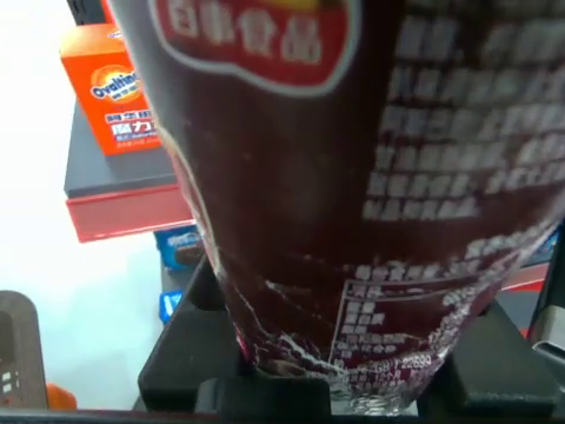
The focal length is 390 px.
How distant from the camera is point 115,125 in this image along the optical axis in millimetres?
343

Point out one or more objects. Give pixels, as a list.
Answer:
- can (390, 177)

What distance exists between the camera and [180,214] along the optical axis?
0.35 m

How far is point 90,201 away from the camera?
1.059 feet

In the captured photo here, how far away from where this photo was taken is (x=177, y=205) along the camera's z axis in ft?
1.13
